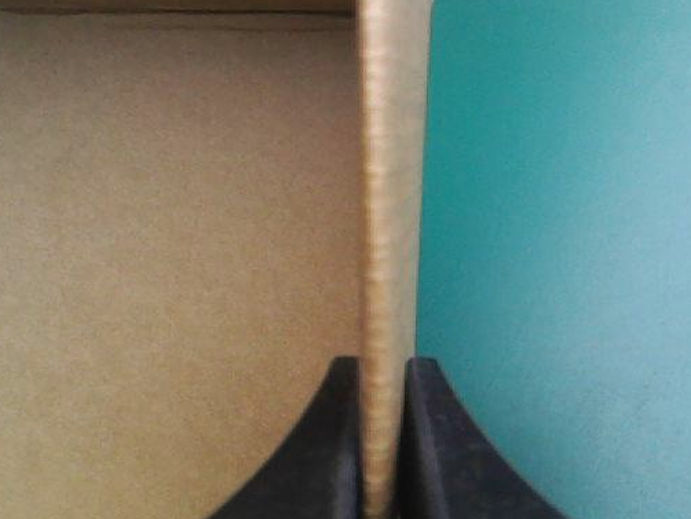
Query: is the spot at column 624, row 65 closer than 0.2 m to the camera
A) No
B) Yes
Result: A
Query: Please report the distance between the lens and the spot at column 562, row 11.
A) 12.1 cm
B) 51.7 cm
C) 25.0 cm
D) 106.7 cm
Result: B
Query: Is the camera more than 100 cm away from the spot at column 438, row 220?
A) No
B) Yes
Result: A
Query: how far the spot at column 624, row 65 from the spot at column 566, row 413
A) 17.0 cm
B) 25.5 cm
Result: B
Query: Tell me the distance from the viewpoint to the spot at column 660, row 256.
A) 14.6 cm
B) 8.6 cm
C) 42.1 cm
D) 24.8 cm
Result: C
